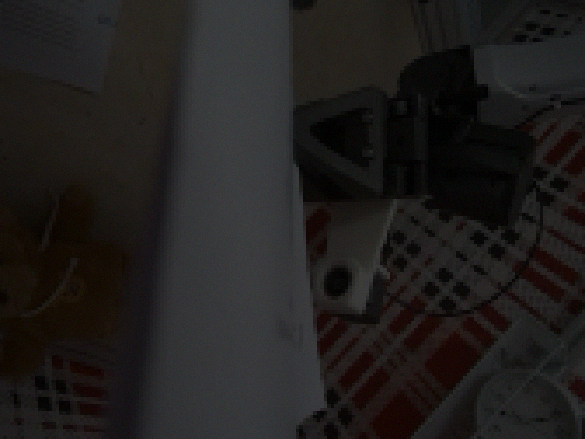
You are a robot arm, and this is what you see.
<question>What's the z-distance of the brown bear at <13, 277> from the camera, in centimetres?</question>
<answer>Close to 42.1cm.</answer>
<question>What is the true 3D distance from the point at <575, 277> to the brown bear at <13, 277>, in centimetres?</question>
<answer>Around 70.4cm.</answer>
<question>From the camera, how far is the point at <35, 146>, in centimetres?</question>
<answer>About 45.4cm.</answer>
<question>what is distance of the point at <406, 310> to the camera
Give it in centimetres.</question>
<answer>Its depth is about 67.0cm.</answer>
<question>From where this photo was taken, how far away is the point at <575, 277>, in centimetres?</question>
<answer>About 57.9cm.</answer>
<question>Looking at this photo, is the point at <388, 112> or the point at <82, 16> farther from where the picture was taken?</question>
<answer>That would be the point at <82, 16>.</answer>
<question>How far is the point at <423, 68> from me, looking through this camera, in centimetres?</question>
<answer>I'd say 36.5cm.</answer>
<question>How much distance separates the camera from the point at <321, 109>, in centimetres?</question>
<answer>Estimated at 24.0cm.</answer>
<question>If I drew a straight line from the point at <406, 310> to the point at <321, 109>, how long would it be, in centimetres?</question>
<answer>Straight line: 50.2cm.</answer>
